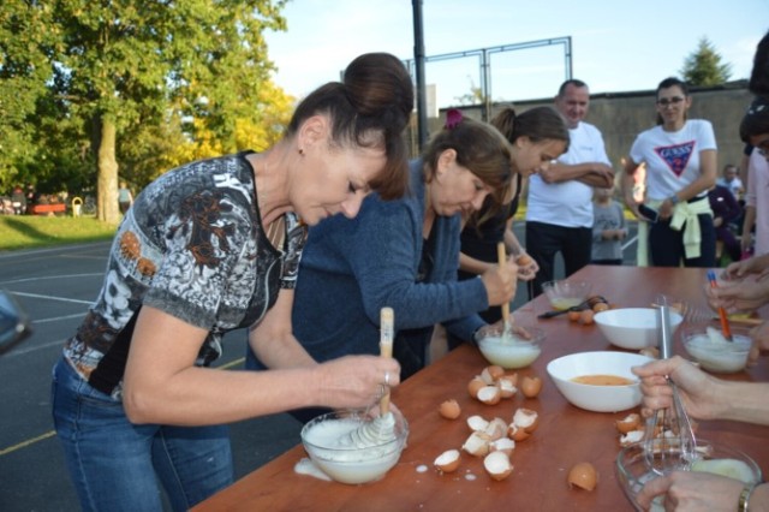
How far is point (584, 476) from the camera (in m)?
1.173
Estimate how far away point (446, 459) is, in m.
1.257
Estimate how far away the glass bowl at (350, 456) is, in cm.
119.1
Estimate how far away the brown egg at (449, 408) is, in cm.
150.4
